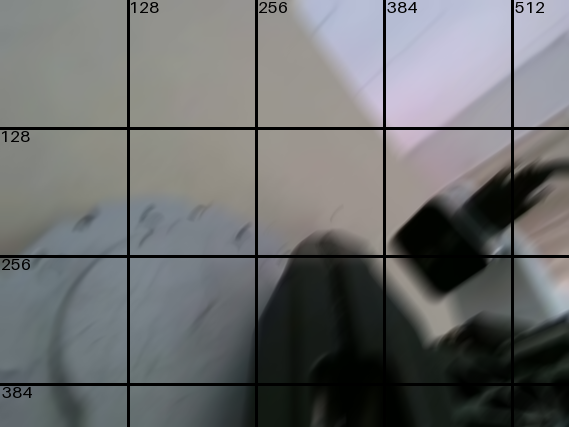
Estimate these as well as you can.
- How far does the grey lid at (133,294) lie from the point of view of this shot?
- 7.9 cm
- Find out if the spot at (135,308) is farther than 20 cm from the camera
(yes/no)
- no
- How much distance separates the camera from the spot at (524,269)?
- 14.4 cm
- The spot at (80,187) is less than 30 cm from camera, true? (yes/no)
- yes
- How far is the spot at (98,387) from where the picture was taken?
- 6.6 cm
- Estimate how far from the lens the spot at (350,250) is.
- 8.6 cm
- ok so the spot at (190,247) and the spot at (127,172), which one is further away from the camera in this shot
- the spot at (127,172)
